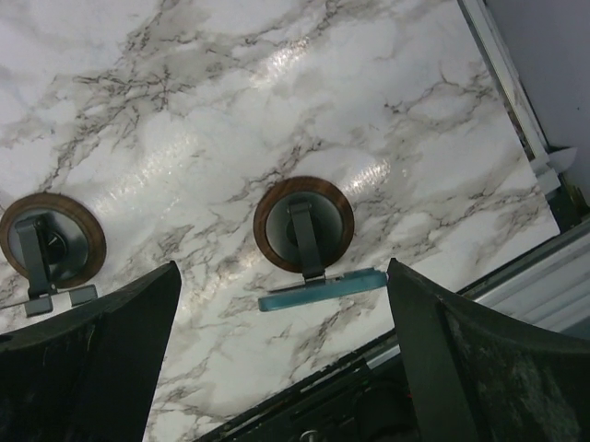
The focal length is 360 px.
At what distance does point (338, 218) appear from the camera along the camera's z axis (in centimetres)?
33.3

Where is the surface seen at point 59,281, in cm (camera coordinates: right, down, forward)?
(-22.4, 5.5, 33.7)

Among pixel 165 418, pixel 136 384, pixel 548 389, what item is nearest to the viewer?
pixel 548 389

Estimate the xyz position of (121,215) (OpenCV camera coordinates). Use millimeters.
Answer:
(-163, -7, 333)

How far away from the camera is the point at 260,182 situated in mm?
329

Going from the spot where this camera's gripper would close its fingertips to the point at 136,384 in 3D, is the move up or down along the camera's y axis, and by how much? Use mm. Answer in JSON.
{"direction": "down", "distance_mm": 30}

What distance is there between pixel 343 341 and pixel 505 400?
0.335m

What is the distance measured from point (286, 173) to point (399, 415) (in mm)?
261

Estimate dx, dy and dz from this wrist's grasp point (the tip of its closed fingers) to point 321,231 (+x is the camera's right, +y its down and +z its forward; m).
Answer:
(0.028, -0.012, 0.182)

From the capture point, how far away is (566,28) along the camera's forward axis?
26.2cm

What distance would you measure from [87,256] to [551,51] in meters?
0.433

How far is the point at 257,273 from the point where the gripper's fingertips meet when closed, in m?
0.212

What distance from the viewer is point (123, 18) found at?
0.285 meters

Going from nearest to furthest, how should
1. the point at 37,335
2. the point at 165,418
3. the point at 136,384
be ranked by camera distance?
the point at 37,335, the point at 136,384, the point at 165,418

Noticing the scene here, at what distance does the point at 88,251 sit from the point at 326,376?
27.6 cm

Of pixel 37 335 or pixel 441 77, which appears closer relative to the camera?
pixel 37 335

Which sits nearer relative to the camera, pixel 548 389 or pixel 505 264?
pixel 548 389

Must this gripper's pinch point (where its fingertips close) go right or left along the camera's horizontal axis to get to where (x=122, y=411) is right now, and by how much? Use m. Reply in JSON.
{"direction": "left", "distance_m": 0.043}

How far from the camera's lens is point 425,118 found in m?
0.318

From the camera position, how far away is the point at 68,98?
30.1 cm

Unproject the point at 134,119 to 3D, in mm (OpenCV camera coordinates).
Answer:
(-140, -89, 308)

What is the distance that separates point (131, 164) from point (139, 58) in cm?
8.9

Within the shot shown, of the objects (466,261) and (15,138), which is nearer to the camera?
(15,138)

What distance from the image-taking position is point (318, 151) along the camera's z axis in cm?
32.3

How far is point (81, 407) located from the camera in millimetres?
82

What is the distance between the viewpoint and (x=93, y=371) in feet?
0.287

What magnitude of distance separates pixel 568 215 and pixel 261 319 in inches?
12.98
